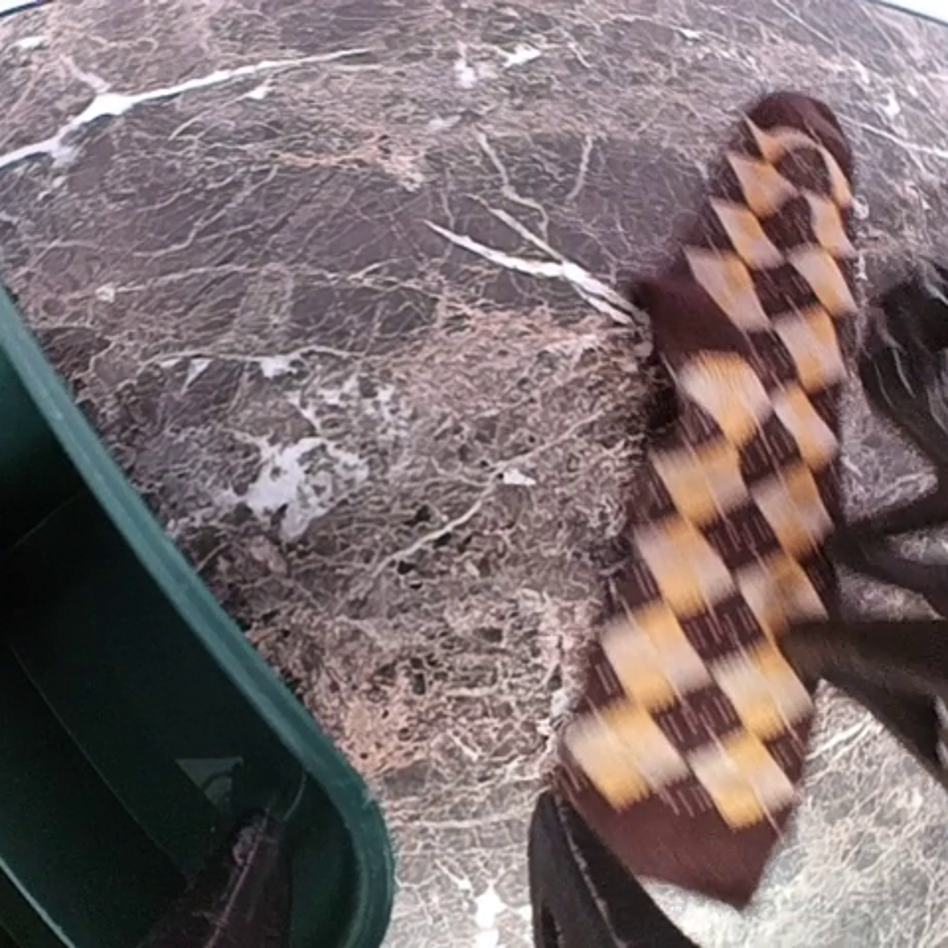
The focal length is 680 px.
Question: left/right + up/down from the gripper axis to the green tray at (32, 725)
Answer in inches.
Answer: Aligning the claw with the green tray at (32, 725) in the end effector's frame takes 3.6 in left and 1.2 in down.

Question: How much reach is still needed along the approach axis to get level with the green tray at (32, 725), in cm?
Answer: About 4.5 cm.

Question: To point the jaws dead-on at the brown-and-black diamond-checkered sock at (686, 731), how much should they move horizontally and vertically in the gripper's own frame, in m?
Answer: The gripper should go 0.081 m right and 0.053 m down.

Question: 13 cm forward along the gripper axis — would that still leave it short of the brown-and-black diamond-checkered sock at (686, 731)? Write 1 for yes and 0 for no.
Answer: 0

